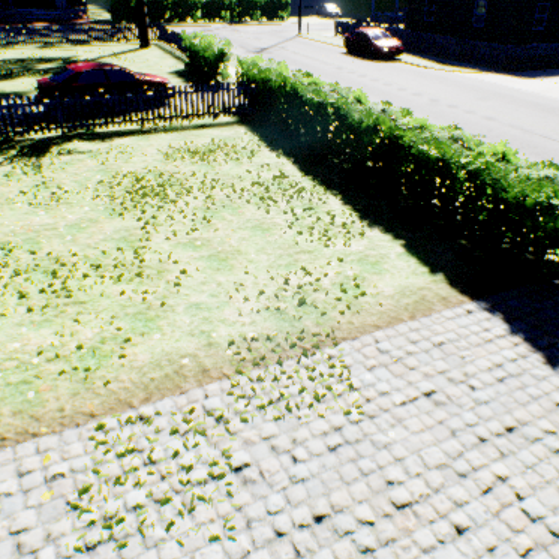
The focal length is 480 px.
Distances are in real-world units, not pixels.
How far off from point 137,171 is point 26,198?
2.65 meters

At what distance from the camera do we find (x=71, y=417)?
5.92 meters

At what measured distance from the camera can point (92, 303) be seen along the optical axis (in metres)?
7.70

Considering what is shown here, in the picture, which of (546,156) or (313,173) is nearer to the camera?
(313,173)

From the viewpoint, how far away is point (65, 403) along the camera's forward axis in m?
6.08

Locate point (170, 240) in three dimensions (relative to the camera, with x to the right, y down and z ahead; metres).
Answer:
(-2.14, -0.83, 9.38)

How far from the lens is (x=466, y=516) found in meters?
5.00

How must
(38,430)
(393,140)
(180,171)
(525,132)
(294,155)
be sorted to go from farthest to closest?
(525,132), (294,155), (180,171), (393,140), (38,430)

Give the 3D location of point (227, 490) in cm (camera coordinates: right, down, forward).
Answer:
(-52, 205, 516)

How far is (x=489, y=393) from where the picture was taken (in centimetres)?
626

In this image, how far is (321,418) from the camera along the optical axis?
5926 millimetres

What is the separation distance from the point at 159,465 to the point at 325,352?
2.56 m

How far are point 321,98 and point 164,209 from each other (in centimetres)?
558

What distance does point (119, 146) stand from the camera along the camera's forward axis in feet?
46.2

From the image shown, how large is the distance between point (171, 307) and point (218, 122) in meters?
10.7

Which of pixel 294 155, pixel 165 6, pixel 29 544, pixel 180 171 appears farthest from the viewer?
pixel 165 6

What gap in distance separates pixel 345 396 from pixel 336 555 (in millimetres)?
1844

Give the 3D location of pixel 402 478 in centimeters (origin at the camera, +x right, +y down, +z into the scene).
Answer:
(128, 201, 531)

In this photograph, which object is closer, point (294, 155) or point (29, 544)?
point (29, 544)

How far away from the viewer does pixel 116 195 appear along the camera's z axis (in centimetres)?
1110

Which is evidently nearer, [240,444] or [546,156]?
[240,444]

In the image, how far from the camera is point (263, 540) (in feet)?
15.8

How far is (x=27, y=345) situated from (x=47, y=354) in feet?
1.26
